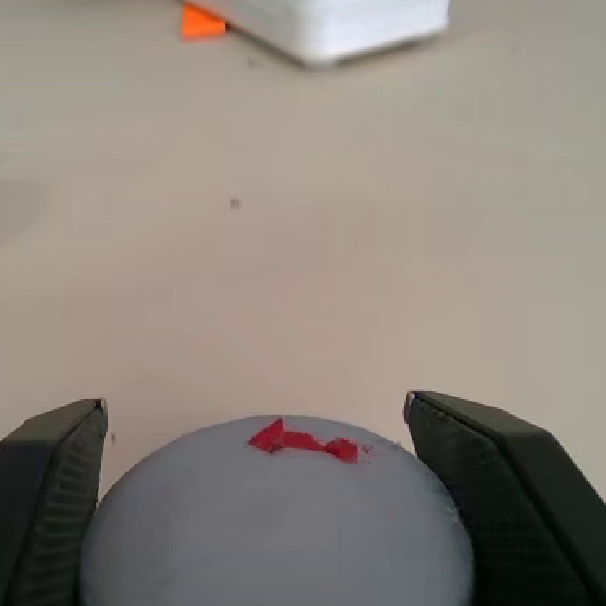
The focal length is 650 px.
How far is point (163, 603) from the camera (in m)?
0.069
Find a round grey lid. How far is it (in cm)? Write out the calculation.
Position in the image: (276, 585)
Edges: (82, 588), (471, 588)
Size in pixels = 471 - 82 = 389 px
True size: about 4.3 cm
Distance = focal length * true size / size in pixels = 650 * 4.3 / 389 = 7.2 cm
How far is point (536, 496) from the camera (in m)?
0.066
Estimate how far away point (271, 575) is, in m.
0.070
